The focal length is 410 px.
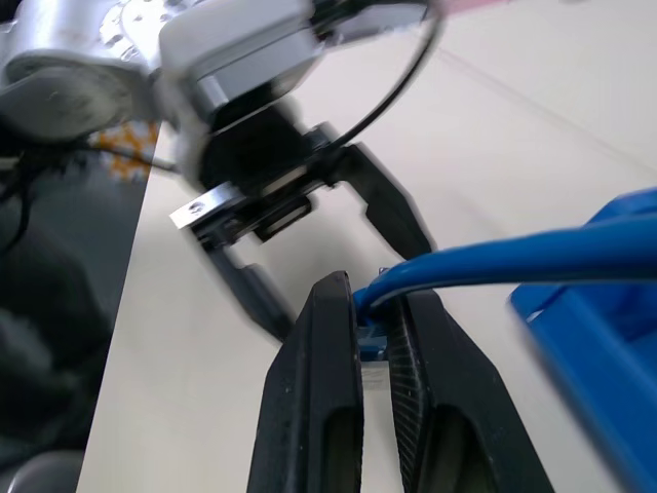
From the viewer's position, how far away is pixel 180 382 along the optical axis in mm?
219

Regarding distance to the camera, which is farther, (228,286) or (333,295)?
(228,286)

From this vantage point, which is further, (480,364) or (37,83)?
(37,83)

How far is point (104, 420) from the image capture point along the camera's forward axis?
8.28 inches

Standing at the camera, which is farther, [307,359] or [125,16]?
[125,16]

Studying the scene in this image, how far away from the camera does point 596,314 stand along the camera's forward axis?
158 millimetres

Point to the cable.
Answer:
[493, 262]

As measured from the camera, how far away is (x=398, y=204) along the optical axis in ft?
0.559

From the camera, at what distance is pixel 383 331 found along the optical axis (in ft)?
0.283

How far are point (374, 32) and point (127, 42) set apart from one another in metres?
0.103

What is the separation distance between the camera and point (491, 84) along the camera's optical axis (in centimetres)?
41.8

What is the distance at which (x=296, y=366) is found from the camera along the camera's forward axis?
0.065m

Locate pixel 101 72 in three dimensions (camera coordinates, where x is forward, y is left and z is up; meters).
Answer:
(0.173, 0.097, 0.076)

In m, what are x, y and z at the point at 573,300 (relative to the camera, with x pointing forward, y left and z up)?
(0.165, -0.102, -0.022)

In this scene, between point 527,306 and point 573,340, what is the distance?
2.3 cm

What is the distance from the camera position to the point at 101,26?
0.553 feet

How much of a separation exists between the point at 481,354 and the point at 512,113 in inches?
14.44

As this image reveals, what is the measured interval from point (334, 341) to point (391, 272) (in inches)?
0.61
